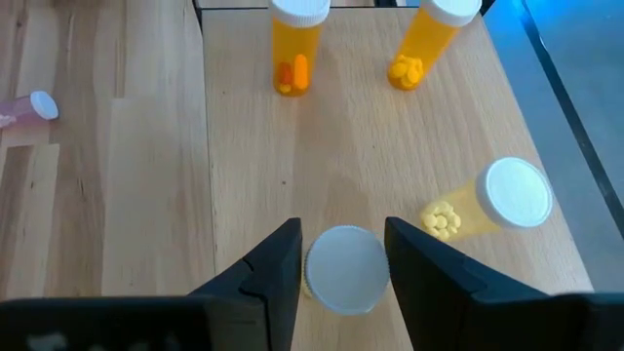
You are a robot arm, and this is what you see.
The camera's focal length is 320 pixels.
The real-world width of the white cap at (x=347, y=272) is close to 2.5 cm.
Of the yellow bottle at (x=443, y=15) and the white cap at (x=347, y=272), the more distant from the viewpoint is the yellow bottle.
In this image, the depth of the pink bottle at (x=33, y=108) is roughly 28.6 cm.
